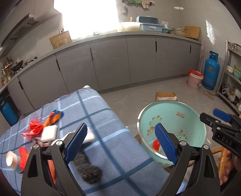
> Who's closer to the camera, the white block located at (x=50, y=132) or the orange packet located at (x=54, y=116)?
white block
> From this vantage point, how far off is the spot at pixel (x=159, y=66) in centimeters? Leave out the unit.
122.6
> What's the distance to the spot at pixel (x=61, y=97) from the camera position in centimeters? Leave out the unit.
38.8
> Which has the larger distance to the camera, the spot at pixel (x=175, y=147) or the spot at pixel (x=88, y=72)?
spot at pixel (x=88, y=72)
